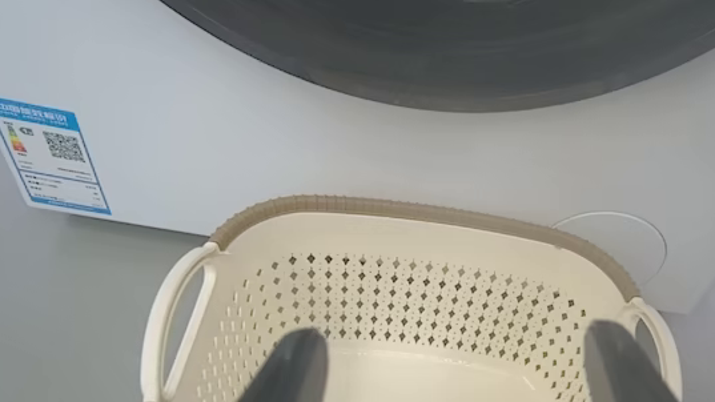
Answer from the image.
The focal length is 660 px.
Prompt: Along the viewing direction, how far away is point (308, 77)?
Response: approximately 385 millimeters

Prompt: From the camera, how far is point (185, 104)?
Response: approximately 460 millimeters

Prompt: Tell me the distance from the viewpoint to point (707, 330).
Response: approximately 539 millimeters

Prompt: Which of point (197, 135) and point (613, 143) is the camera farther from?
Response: point (197, 135)

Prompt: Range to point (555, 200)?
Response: approximately 460 millimeters

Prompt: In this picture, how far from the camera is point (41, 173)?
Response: approximately 542 millimeters

